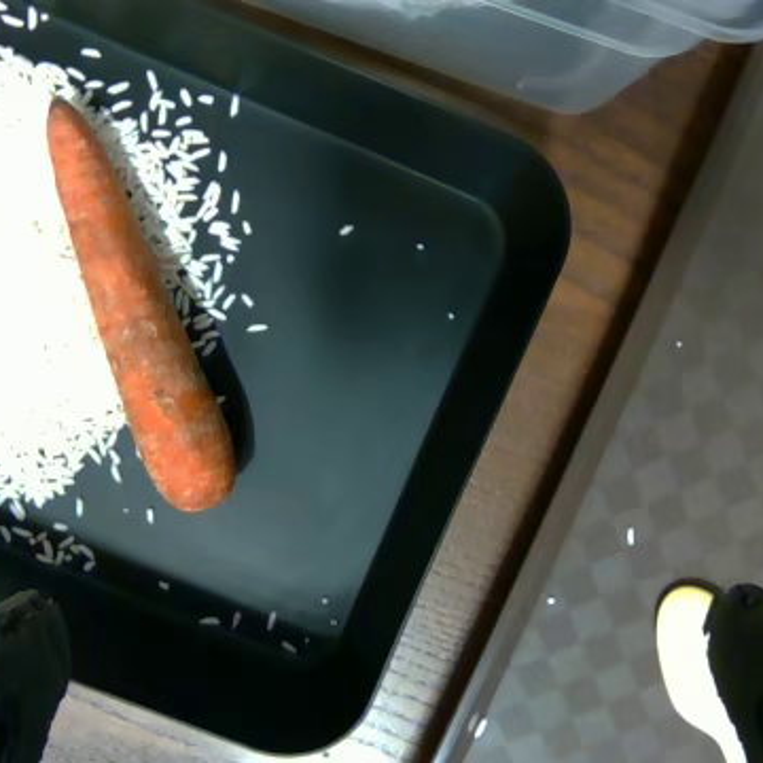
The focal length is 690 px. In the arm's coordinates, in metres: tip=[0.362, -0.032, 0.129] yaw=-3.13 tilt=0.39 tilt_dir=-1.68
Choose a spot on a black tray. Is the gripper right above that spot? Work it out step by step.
Black tray: at (374, 374)
Where the gripper would land: (359, 457)
Gap right in the picture ≈ 0.005 m
Gap up in the picture ≈ 0.028 m
Picture right, in the arm's axes = (cos(yaw), sin(yaw)) = (cos(-3.13), sin(-3.13)) = (-1.000, -0.012)
Picture up, in the arm's axes = (-sin(yaw), cos(yaw)) = (0.012, -1.000)
Move = gap right × picture right + gap up × picture up = 0.005 × (-1.000, -0.012) + 0.028 × (0.012, -1.000) = (-0.005, -0.028) m
Goal = tip + move = (0.362, -0.032) + (-0.005, -0.028) = (0.357, -0.060) m
Distance to move = √((-0.005)² + (-0.028)²) = 0.028 m
Lined up (within 0.02 m)? 0.028 ≥ 0.02, so no
